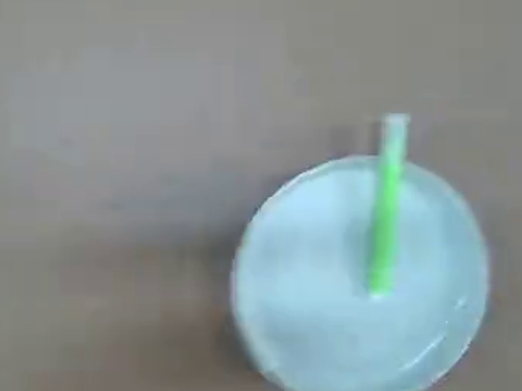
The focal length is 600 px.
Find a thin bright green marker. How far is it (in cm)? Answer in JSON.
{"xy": [386, 205], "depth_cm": 42.7}
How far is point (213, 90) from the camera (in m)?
0.429
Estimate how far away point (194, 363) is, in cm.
45.3
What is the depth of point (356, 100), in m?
0.433
